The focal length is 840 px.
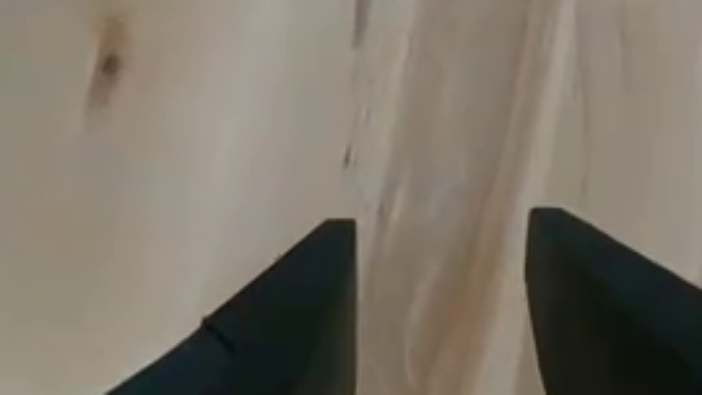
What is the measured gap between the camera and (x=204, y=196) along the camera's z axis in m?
0.238

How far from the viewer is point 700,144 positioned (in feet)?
0.748

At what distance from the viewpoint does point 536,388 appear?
228 millimetres

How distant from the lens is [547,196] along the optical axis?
231 millimetres

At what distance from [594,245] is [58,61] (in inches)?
7.57

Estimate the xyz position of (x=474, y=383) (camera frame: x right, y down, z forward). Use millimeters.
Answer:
(33, 49, 229)

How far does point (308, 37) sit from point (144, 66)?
0.048 m

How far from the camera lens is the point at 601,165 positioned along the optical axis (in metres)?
0.230

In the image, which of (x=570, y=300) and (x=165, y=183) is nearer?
(x=570, y=300)

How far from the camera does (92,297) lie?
238mm

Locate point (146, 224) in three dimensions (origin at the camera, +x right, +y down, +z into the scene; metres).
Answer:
(-0.057, 0.007, 0.238)

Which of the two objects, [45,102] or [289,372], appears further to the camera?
[45,102]

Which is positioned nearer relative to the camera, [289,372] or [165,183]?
[289,372]

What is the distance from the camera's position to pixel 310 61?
0.780 feet

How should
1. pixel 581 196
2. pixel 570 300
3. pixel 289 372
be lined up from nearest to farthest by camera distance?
pixel 289 372, pixel 570 300, pixel 581 196

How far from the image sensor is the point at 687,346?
0.228 ft

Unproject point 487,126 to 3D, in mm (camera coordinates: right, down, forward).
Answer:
(38, -20, 233)

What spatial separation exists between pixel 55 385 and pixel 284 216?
77 mm

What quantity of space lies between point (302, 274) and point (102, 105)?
17.2 cm

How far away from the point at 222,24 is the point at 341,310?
16.8cm

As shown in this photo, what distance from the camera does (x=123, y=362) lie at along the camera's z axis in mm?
236

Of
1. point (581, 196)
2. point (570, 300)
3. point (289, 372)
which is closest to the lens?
point (289, 372)

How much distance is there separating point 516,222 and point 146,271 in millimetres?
103
